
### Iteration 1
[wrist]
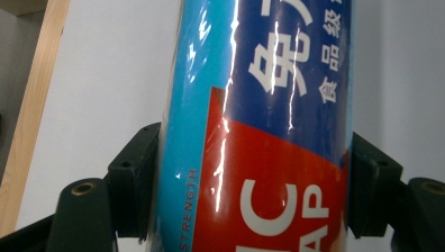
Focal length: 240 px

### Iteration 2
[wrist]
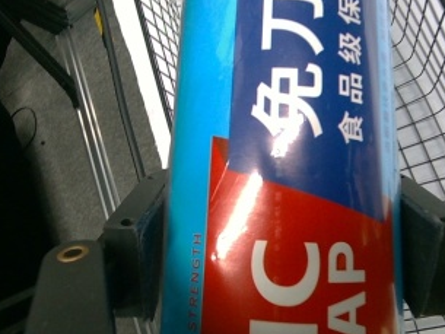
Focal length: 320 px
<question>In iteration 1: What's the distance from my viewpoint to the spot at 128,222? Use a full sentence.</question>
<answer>From where the picture was taken, the spot at 128,222 is about 3 inches away.</answer>
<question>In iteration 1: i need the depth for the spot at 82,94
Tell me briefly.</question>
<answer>The spot at 82,94 sits 12 inches from the camera.</answer>
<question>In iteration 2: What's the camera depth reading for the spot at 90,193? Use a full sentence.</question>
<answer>The z-distance from the camera to the spot at 90,193 is 40 inches.</answer>
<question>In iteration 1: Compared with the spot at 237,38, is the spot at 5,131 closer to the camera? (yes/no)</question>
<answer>no</answer>
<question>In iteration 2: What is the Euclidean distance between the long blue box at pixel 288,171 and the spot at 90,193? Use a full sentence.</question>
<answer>The distance of the long blue box at pixel 288,171 from the spot at 90,193 is about 41 inches.</answer>
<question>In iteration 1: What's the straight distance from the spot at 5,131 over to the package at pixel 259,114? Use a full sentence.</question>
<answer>The direct distance between the spot at 5,131 and the package at pixel 259,114 works out to 69 inches.</answer>
